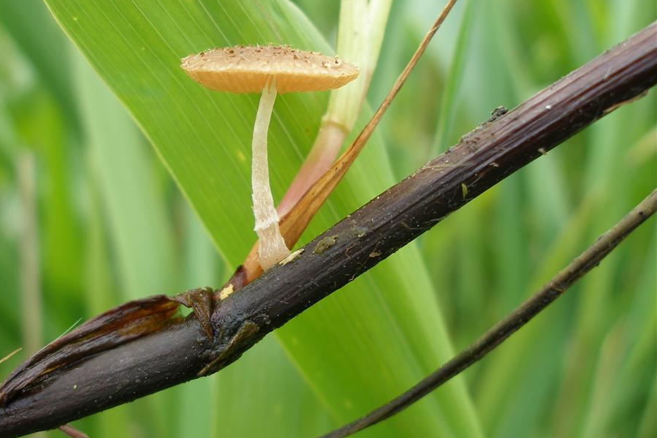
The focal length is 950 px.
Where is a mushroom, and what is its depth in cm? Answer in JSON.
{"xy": [269, 83], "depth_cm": 7.7}
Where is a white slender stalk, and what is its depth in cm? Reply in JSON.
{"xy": [261, 186], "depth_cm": 7.9}
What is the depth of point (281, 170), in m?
0.091
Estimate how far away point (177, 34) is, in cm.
8.7
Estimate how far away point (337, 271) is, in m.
0.077
